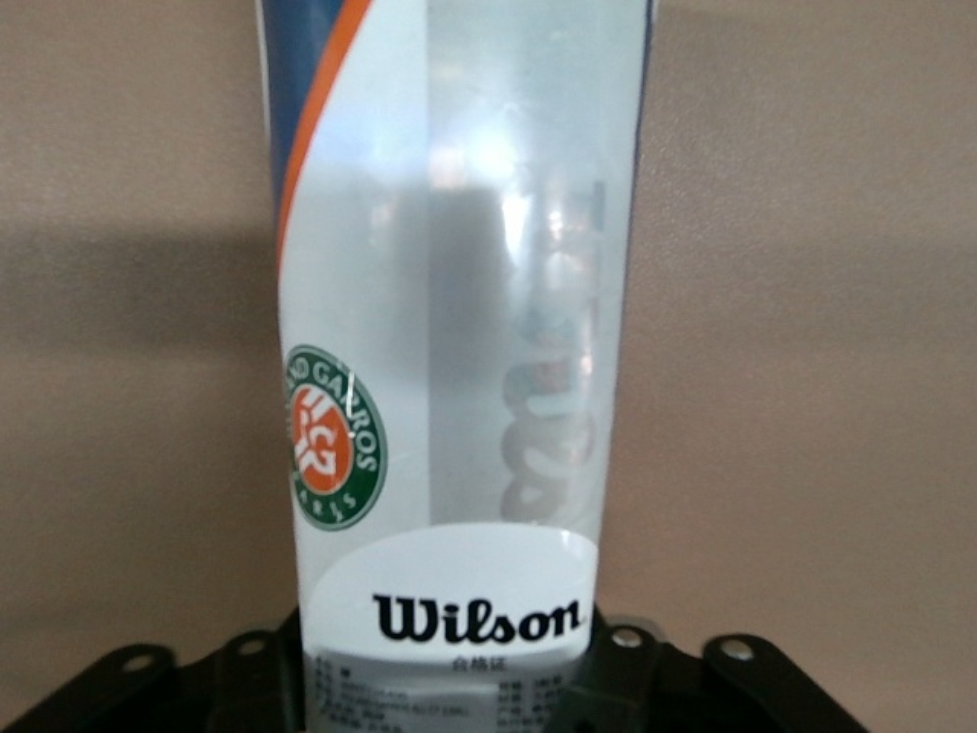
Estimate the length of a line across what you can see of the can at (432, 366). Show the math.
Physical span: about 5.7 cm
Edges: (283, 366), (617, 366)
Span in the image = 617 - 283 = 334 px
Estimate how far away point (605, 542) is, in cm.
18.1
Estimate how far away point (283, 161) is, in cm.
8.7
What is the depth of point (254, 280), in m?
0.155
